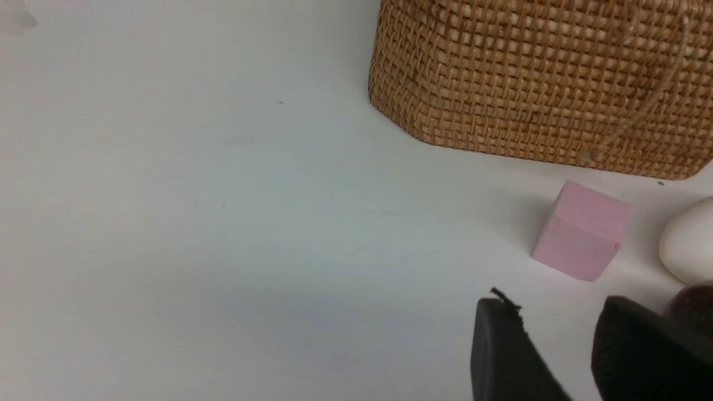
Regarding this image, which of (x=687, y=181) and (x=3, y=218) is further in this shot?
(x=687, y=181)

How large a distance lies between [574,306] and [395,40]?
0.184m

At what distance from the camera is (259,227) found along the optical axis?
0.866ft

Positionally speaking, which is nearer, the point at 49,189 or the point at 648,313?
the point at 648,313

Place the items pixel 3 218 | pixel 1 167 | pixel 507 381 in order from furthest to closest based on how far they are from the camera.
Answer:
pixel 1 167 > pixel 3 218 > pixel 507 381

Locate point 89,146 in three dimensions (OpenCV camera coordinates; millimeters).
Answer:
(-155, -35, 290)

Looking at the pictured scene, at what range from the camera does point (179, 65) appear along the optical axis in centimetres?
36.0

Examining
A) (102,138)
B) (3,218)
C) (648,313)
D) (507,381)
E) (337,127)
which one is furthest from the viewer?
(337,127)

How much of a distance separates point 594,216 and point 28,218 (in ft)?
0.926

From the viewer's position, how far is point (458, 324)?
0.782 ft

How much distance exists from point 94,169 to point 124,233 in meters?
0.053

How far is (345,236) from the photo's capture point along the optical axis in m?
0.268

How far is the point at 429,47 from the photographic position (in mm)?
288

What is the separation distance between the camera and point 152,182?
0.277 meters

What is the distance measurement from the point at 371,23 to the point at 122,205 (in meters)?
0.282

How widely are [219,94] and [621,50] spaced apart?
24.8 cm

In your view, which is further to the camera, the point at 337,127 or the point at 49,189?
the point at 337,127

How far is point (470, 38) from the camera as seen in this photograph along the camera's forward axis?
27.9 centimetres

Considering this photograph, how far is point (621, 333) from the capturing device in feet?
0.350

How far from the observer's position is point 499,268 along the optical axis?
10.50 inches

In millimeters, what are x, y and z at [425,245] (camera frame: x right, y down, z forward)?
(36, 21, 271)

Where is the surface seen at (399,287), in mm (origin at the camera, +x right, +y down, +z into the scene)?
(20, 40, 249)

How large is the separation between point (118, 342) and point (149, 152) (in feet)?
0.403
